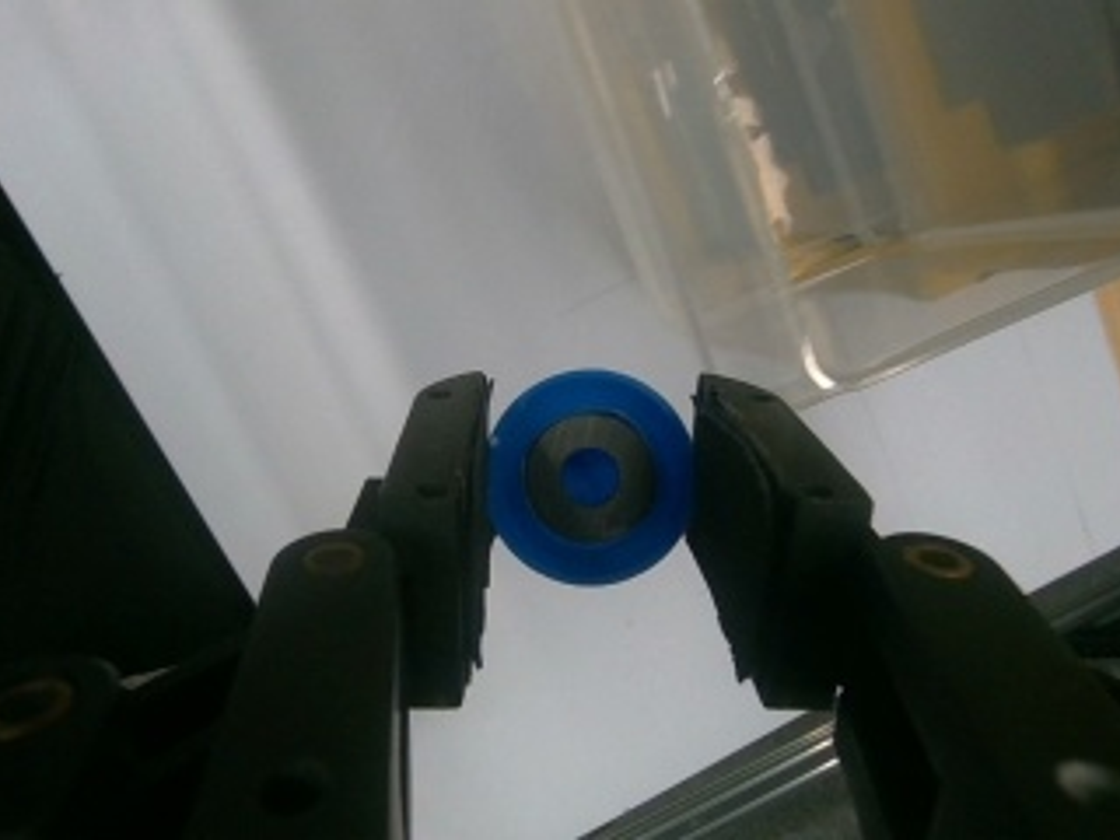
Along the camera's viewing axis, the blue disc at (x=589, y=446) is 9 cm out.
